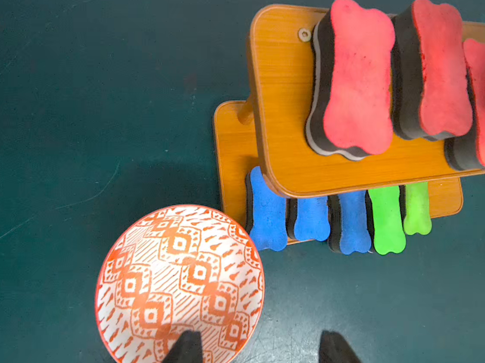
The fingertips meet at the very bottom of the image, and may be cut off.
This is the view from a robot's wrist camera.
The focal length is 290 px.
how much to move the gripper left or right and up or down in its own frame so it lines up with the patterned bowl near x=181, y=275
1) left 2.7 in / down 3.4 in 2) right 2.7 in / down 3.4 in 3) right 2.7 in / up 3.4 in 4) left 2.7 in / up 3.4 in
1
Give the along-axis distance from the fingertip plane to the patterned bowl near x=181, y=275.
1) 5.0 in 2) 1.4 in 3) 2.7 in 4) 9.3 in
1
